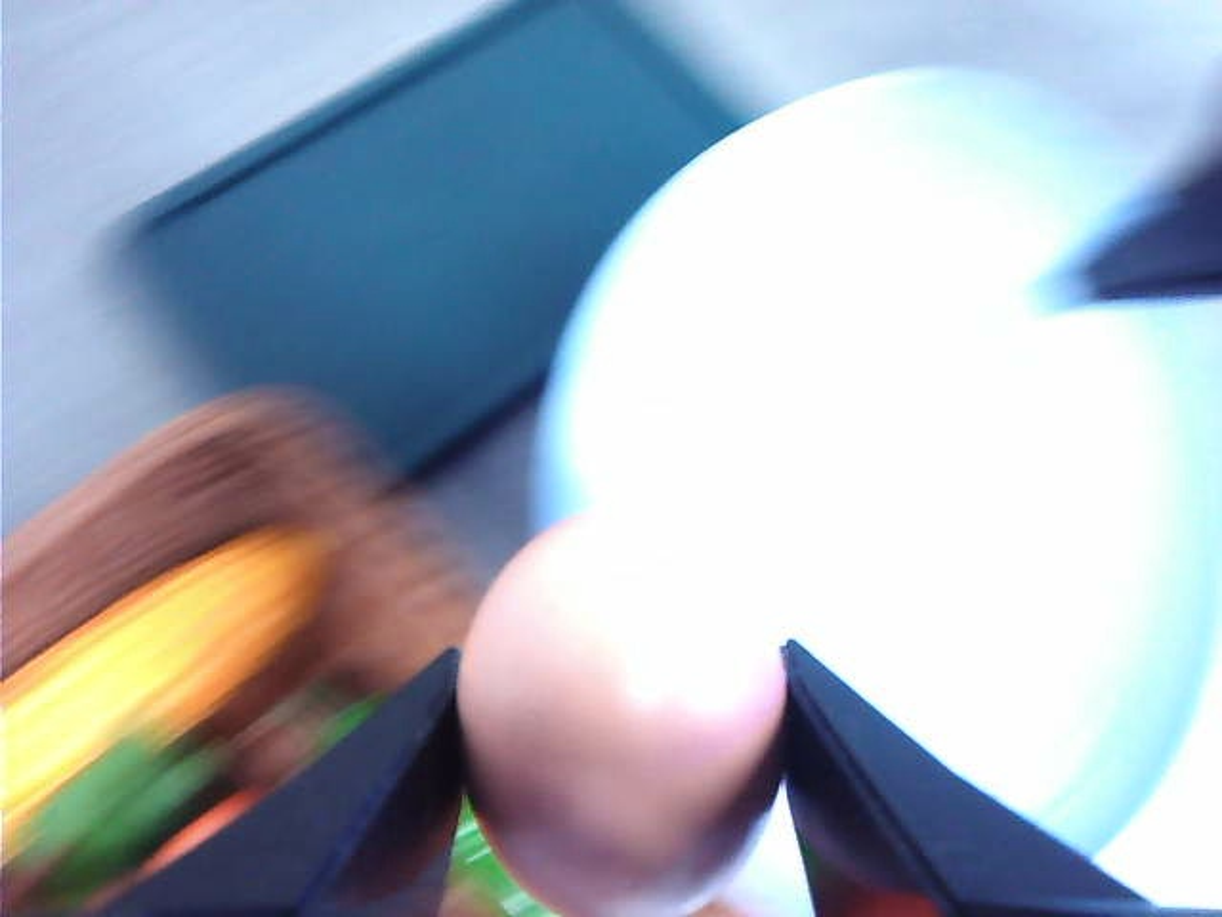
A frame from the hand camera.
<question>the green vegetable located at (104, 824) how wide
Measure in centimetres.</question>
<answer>Looks like 3.2 centimeters.</answer>
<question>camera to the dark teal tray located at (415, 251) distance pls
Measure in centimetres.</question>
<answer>Estimated at 38.1 centimeters.</answer>
